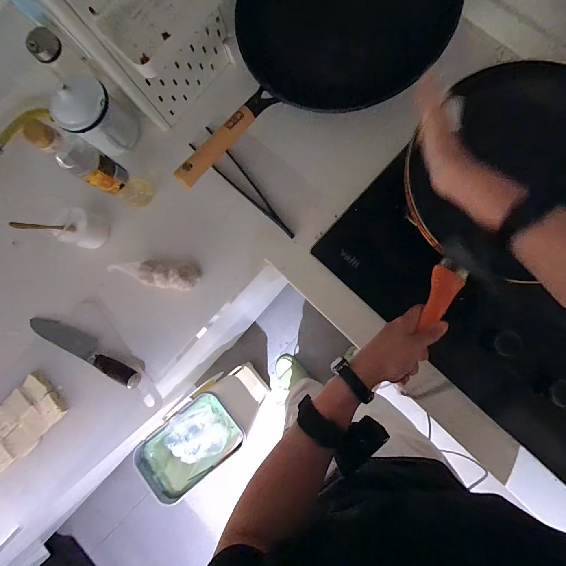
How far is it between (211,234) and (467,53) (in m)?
0.602

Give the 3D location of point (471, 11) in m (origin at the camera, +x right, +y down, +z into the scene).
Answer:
(0.337, -0.484, 0.519)

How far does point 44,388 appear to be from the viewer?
58.5 centimetres

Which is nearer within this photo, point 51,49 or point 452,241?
point 452,241

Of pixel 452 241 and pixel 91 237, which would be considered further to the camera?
pixel 91 237

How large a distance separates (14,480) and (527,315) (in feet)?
3.483

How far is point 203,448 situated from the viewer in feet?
3.129

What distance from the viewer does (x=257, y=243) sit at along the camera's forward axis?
0.557 m

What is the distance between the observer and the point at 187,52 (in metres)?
0.526

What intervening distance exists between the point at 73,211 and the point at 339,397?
58.1 cm

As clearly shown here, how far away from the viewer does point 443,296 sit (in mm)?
374

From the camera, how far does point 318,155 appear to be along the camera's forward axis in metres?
0.556

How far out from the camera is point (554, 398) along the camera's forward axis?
0.452m

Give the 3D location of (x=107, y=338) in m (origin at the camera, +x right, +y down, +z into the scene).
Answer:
(-0.371, 0.117, 0.615)

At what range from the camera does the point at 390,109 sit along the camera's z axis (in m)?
0.513

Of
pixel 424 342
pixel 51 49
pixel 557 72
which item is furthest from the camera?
pixel 51 49

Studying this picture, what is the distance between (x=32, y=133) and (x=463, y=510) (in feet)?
2.184

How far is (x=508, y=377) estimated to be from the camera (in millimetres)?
486

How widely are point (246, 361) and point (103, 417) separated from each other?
2.882 ft

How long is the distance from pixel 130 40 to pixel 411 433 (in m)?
0.902

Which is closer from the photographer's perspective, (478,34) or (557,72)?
(557,72)

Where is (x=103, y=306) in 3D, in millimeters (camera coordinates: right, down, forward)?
(-375, 49, 606)

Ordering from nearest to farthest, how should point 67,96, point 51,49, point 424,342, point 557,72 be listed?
point 424,342
point 557,72
point 67,96
point 51,49
